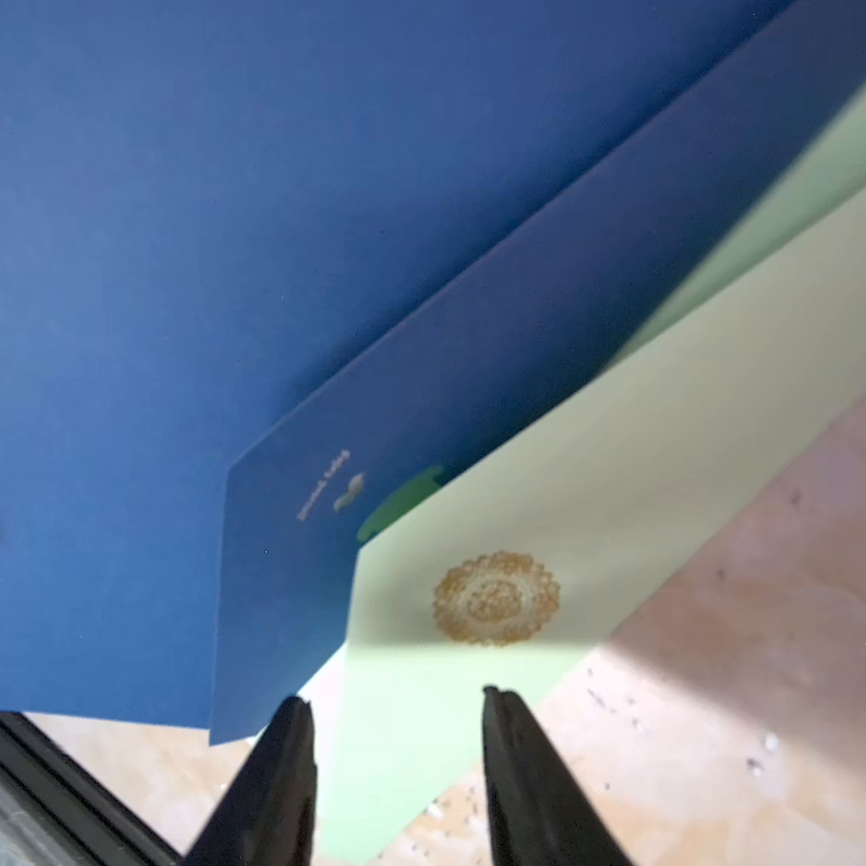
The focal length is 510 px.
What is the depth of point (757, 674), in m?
0.10
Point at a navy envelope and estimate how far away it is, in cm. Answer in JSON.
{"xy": [182, 191], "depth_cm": 7.6}
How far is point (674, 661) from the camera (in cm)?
10.8
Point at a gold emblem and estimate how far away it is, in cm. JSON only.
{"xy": [494, 605], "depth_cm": 11.4}
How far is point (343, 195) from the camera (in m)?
0.08
